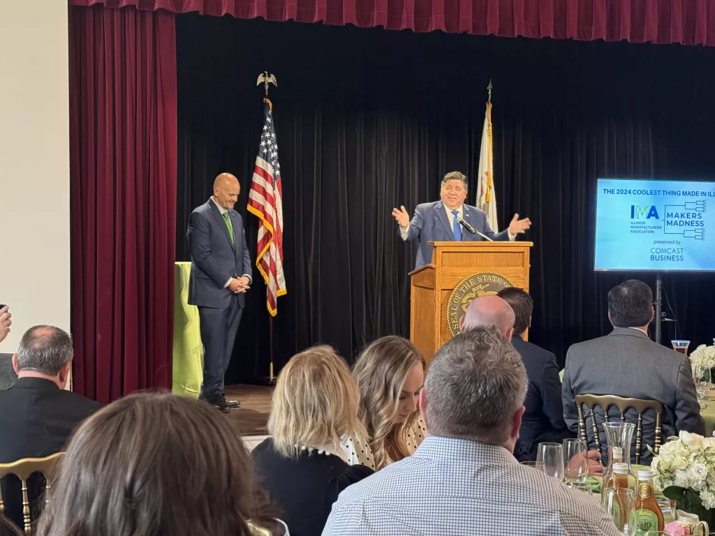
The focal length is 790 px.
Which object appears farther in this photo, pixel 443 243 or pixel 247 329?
pixel 247 329

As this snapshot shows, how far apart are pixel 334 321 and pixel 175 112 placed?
9.23ft

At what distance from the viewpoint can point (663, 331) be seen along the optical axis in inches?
326

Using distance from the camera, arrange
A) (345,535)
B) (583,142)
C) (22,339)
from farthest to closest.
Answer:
(583,142), (22,339), (345,535)

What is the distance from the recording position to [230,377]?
7.34 m

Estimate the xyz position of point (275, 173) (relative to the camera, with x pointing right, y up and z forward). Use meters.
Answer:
(-0.71, 0.82, 6.85)

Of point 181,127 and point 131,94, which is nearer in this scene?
point 131,94

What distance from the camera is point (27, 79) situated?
5.03 metres

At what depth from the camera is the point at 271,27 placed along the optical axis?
724 cm

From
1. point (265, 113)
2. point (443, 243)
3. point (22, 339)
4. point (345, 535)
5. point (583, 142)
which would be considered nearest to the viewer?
point (345, 535)

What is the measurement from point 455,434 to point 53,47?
4573 mm

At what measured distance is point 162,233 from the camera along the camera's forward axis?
18.2 feet

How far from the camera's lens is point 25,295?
504 cm

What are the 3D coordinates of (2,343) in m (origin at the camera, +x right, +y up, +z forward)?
(-2.20, -0.47, 4.92)

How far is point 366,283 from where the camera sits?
7.72 metres

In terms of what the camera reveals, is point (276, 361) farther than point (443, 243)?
Yes

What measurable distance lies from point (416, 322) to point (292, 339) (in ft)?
7.07

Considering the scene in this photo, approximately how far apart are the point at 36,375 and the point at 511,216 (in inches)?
241

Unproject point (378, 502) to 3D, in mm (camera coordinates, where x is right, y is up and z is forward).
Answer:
(35, -398, 1345)

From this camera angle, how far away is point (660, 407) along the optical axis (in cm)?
285

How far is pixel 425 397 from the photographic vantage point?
1.50 meters

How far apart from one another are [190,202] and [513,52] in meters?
3.44

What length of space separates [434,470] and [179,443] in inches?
23.0
